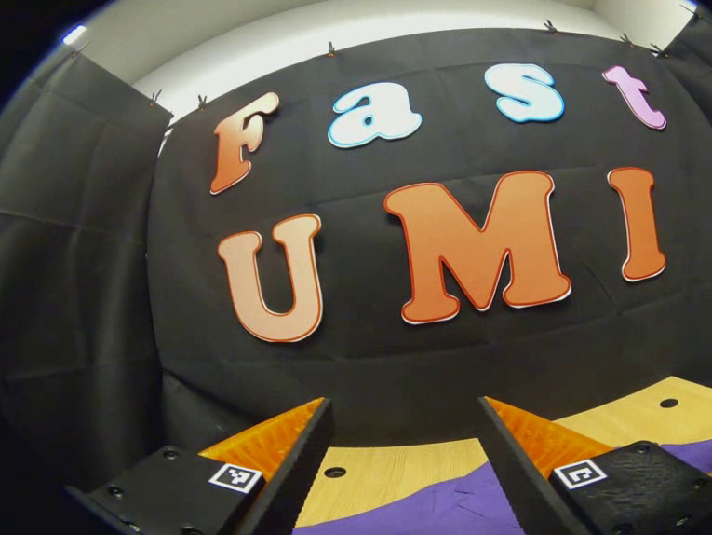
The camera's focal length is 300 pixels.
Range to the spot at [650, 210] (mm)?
458
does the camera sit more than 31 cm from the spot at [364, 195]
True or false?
True
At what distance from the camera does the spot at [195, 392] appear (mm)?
811
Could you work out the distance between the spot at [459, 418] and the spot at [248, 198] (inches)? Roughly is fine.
34
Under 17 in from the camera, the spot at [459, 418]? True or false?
False
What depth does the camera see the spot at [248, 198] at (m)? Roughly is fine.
0.79
